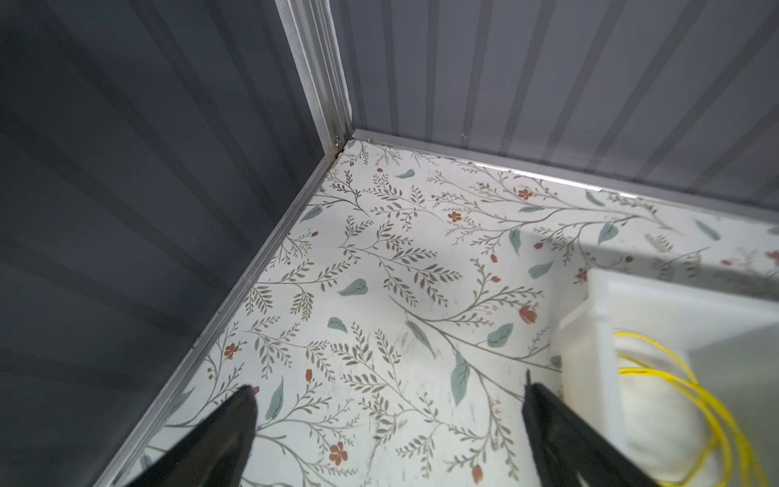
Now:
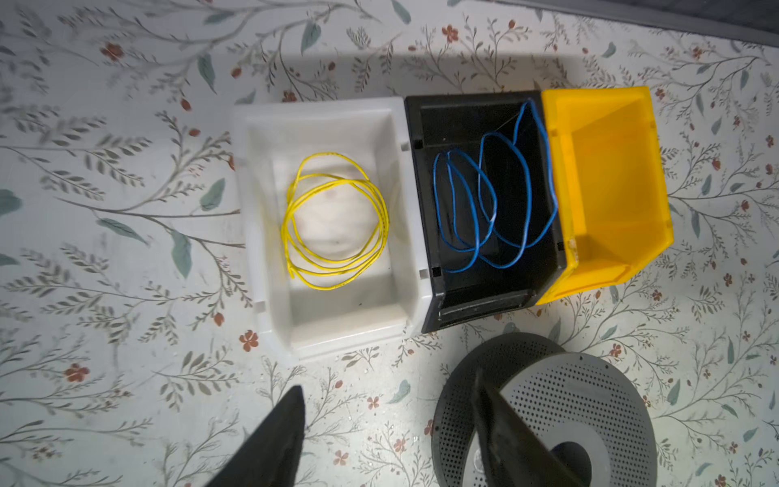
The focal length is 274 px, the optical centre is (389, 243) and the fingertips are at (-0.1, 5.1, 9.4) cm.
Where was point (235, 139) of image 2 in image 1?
[591, 295]
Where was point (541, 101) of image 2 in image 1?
out of view
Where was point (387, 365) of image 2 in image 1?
out of view
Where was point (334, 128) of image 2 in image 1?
[667, 313]
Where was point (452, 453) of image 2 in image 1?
out of view
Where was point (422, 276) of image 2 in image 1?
out of view
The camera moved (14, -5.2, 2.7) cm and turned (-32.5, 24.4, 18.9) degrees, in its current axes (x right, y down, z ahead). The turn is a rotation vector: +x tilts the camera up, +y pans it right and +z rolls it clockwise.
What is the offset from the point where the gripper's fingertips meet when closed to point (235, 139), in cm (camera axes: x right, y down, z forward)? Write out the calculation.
Match in image 1: (591, 295)
Lens distortion: small
With the camera's turn undone = (591, 295) rotated by (32.5, -24.4, -18.9) degrees = (439, 93)
Parallax in x = 439 - 235 = 204 px
Pixels from centre = 439 - 389 = 50 px
Depth = (focal length * move right - pixels from centre * move ahead) / parallax = (274 * 14 - 50 * 2.7) / 204 = (3836 - 135) / 204 = 3701 / 204 = 18.1 cm
Right of the camera ≈ -10.3 cm
Down from the camera ≈ -6.5 cm
Offset = (right, down, depth) - fingertips = (-10.3, -6.5, 18.1) - (-0.1, 5.1, 9.4) = (-10.2, -11.6, 8.7) cm
Is that point where the fingertips would close? no
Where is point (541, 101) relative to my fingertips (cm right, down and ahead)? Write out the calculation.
Match in image 1: out of view, so can't triangulate
Depth by eye ≈ 22.9 cm
Right of the camera ≈ 12.8 cm
Down from the camera ≈ -11.2 cm
Offset = (right, down, depth) - fingertips = (12.8, -11.2, 22.9) - (-0.1, 5.1, 9.4) = (12.9, -16.3, 13.5) cm
Is that point where the fingertips would close? no
